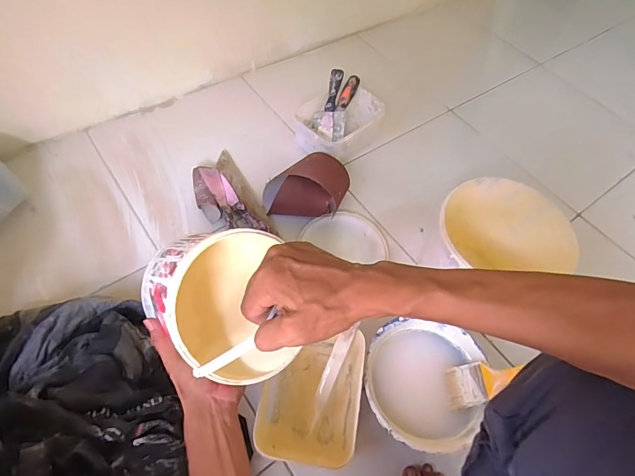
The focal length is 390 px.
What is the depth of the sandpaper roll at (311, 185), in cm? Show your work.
Edges: (265, 186), (349, 186)
True size across the view ~ 17.4 cm
Size in pixels = 349 - 265 = 84 px
Depth = focal length * true size / size in pixels = 390 * 17.4 / 84 = 80.8 cm
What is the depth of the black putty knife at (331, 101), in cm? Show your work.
Edges: (335, 68), (326, 140)
True size across the view ~ 16.6 cm
Size in pixels = sqrt((335 - 326)**2 + (140 - 68)**2) = 73 px
Depth = focal length * true size / size in pixels = 390 * 16.6 / 73 = 88.7 cm
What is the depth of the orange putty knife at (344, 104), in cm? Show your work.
Edges: (353, 74), (333, 141)
True size across the view ~ 16.3 cm
Size in pixels = sqrt((353 - 333)**2 + (141 - 74)**2) = 70 px
Depth = focal length * true size / size in pixels = 390 * 16.3 / 70 = 90.8 cm
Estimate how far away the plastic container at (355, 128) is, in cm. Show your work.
Edges: (295, 114), (385, 114)
True size across the view ~ 21.1 cm
Size in pixels = 385 - 295 = 90 px
Depth = focal length * true size / size in pixels = 390 * 21.1 / 90 = 91.4 cm
